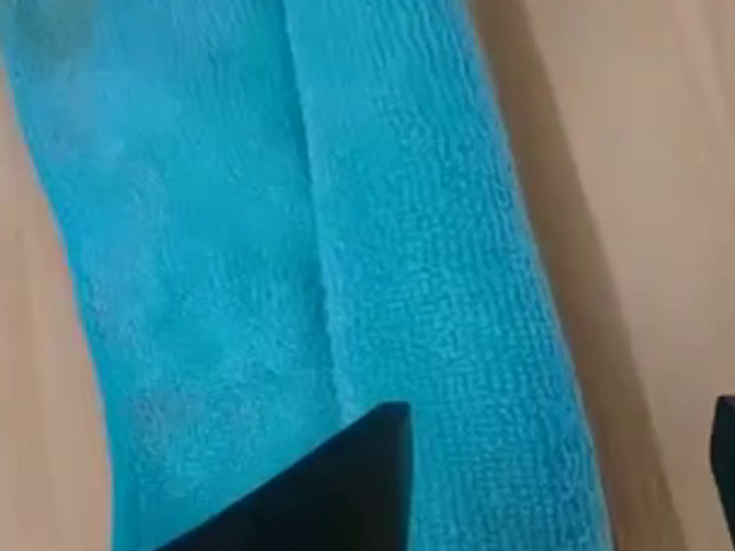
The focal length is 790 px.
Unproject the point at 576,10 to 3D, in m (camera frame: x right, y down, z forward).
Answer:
(0.051, -0.064, 0.185)

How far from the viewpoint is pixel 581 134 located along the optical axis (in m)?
0.181

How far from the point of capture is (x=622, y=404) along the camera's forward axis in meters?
0.169

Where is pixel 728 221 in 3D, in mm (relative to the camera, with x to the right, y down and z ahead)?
(80, -12, 163)

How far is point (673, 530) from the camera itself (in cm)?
16.1

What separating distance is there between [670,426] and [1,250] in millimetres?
192

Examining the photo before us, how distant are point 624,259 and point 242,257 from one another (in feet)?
0.297

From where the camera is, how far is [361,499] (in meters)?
0.079

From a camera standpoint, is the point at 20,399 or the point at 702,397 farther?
the point at 20,399

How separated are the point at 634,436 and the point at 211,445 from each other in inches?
3.88

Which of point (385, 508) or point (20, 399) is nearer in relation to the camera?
point (385, 508)

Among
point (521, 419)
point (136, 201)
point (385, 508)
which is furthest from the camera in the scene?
point (136, 201)

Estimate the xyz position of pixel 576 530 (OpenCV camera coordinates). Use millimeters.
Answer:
(41, 50, 147)

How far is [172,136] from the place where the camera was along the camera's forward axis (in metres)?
0.206

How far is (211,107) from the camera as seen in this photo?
7.97 inches

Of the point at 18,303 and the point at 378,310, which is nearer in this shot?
the point at 378,310

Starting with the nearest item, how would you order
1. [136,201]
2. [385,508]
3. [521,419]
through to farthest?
1. [385,508]
2. [521,419]
3. [136,201]

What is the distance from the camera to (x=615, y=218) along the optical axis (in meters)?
0.175

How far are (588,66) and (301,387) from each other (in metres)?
0.102

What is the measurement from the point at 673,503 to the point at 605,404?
2.6 centimetres

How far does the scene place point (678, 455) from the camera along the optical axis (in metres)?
0.162

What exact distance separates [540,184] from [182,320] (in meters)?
0.093

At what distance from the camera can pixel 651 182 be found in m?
0.172
